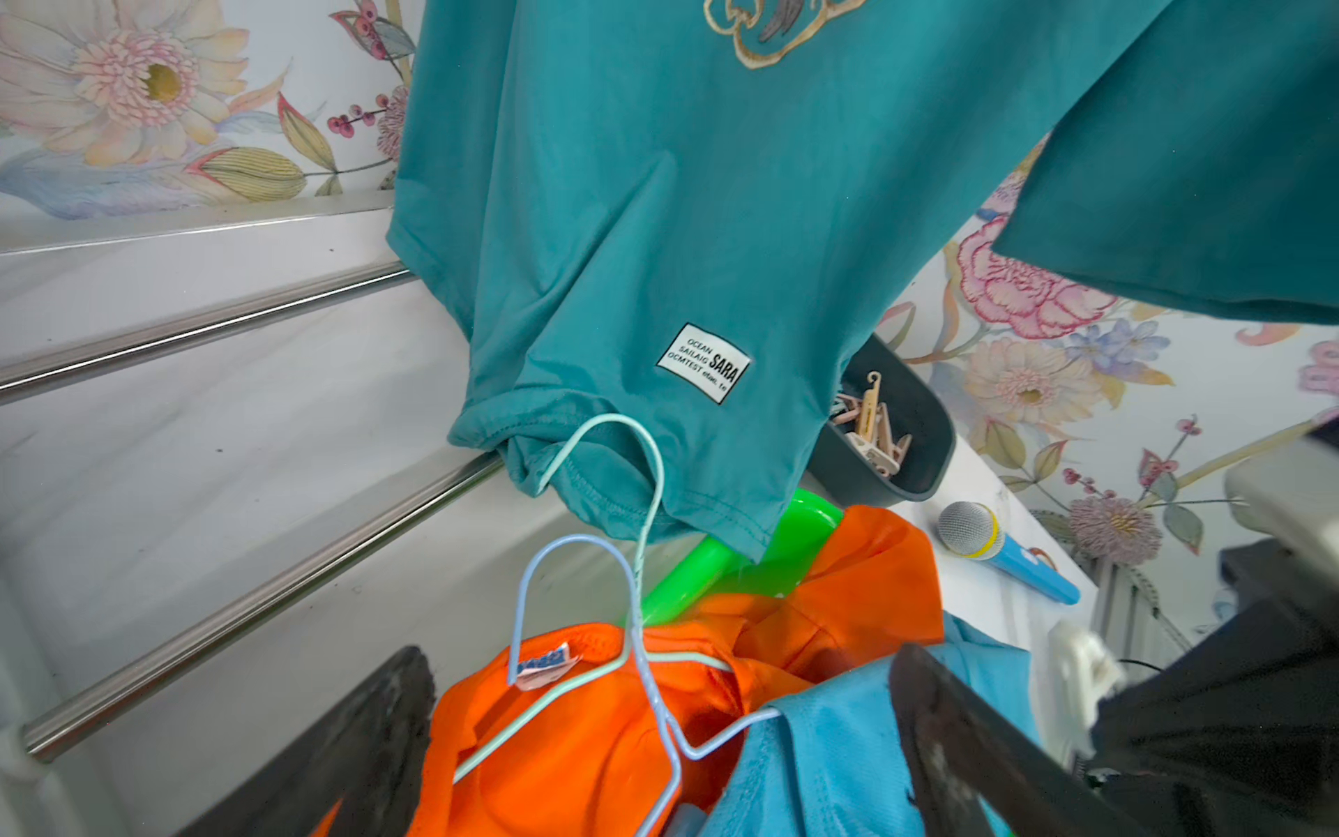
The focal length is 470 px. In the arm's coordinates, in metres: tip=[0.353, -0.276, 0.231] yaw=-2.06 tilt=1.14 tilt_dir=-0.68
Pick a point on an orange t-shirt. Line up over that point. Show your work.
Orange t-shirt: at (579, 774)
Where the gripper would land: (551, 721)
Gap right in the picture ≈ 0.015 m
Gap up in the picture ≈ -0.016 m
Picture right, in the arm's axes = (cos(yaw), sin(yaw)) = (cos(-2.06), sin(-2.06)) = (-0.470, -0.883)
Picture up, in the arm's axes = (-sin(yaw), cos(yaw)) = (0.883, -0.470)
Move = gap right · picture right + gap up · picture up = 0.015 · (-0.470, -0.883) + (-0.016) · (0.883, -0.470) = (-0.021, -0.006) m
Target = tip + move = (0.353, -0.276) + (-0.021, -0.006) = (0.332, -0.282) m
Length of the move = √((-0.021)² + (-0.006)²) = 0.022 m
Lined up before moving (within 0.02 m)? 0.022 ≥ 0.02, so no
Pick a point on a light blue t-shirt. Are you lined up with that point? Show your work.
Light blue t-shirt: at (681, 184)
Where the gripper would land: (551, 721)
Gap right in the picture ≈ 0.021 m
Gap up in the picture ≈ 0.230 m
Picture right, in the arm's axes = (cos(yaw), sin(yaw)) = (cos(-2.06), sin(-2.06)) = (-0.470, -0.883)
Picture up, in the arm's axes = (-sin(yaw), cos(yaw)) = (0.883, -0.470)
Move = gap right · picture right + gap up · picture up = 0.021 · (-0.470, -0.883) + 0.230 · (0.883, -0.470) = (0.193, -0.127) m
Target = tip + move = (0.353, -0.276) + (0.193, -0.127) = (0.546, -0.403) m
Length of the move = √(0.193² + (-0.127)²) = 0.231 m
Lined up (within 0.02 m)? 0.231 ≥ 0.02, so no
